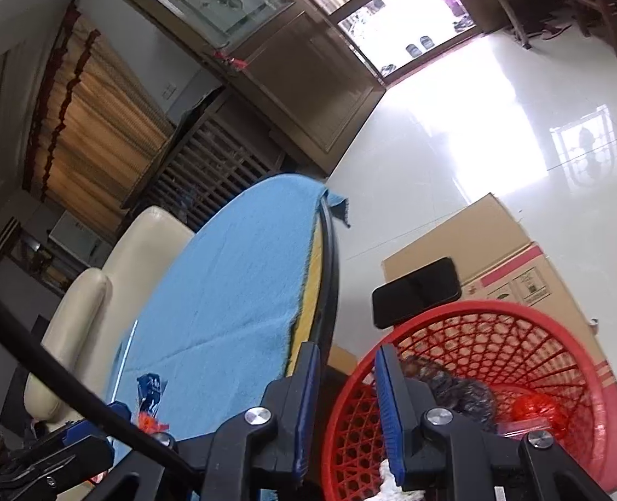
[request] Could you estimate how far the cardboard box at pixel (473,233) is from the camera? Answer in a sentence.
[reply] The cardboard box at pixel (473,233) lies at roughly 47 centimetres from the camera.
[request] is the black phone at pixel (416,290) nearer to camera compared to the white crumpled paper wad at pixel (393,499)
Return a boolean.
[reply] False
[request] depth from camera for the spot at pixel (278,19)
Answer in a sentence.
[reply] From the lens, the spot at pixel (278,19) is about 183 centimetres away.
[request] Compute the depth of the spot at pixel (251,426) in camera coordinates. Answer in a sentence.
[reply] The camera is separated from the spot at pixel (251,426) by 8 centimetres.
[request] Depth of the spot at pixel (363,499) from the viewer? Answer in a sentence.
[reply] From the viewpoint of this photo, the spot at pixel (363,499) is 25 centimetres away.
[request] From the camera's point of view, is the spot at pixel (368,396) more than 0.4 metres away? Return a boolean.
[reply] False
